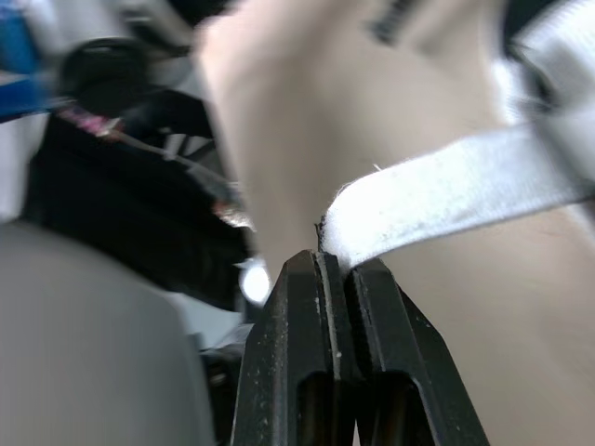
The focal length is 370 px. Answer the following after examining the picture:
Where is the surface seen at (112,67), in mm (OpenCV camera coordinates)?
(-127, -108, 246)

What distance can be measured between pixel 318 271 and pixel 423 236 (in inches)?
0.85

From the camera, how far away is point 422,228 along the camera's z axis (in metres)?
0.071

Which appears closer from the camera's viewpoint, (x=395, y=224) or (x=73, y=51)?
(x=395, y=224)

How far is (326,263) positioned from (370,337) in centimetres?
1.8

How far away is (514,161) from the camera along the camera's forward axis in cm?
7.1

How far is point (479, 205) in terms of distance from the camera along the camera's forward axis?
0.069m

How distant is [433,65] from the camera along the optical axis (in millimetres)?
216

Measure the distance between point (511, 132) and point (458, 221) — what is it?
23 mm

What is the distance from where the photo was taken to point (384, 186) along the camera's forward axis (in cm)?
7.4

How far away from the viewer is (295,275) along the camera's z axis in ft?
0.230

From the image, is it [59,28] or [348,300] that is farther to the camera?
[59,28]

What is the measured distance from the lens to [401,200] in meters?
0.072

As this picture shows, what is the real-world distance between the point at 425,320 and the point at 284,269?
0.092 ft

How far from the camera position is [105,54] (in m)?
0.238

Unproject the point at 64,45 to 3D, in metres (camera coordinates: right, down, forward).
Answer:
(-0.149, -0.115, 0.229)

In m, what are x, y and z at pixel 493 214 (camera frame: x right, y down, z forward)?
(0.037, -0.002, 0.068)

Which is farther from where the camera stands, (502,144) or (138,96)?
(138,96)

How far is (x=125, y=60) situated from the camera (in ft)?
0.809
